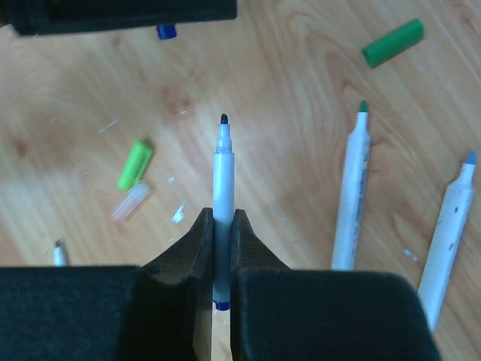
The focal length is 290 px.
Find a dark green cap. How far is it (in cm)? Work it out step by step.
Pixel: (409, 33)
Edge pixels: (389, 33), (400, 52)
Span in pixels = sqrt((400 - 389)^2 + (52 - 33)^2) = 22 px
Real span ≈ 1.2 cm
Depth = focal length * real span / span in pixels = 290 * 1.2 / 22 = 15.8 cm
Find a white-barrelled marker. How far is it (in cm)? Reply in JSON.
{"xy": [222, 192], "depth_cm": 12.4}
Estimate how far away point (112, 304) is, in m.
0.032
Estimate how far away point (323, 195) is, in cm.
19.0
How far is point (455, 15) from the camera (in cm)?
15.8
